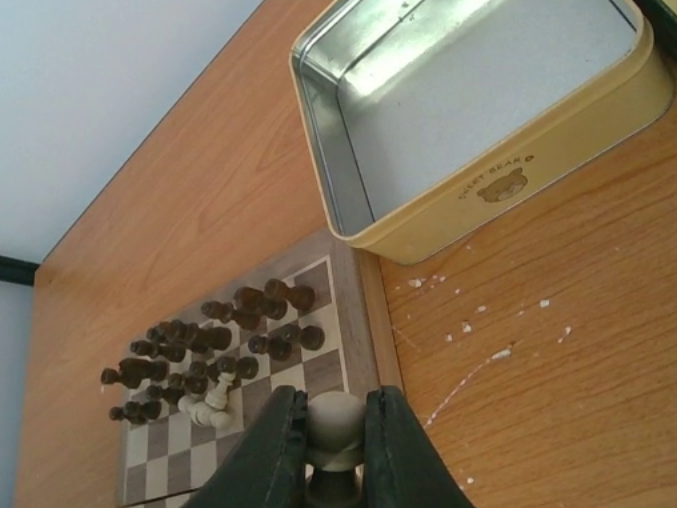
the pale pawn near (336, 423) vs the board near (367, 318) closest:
The pale pawn
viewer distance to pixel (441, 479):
0.062 m
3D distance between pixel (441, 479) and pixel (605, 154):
0.247 m
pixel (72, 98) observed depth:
0.620 m
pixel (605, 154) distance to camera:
0.262 m
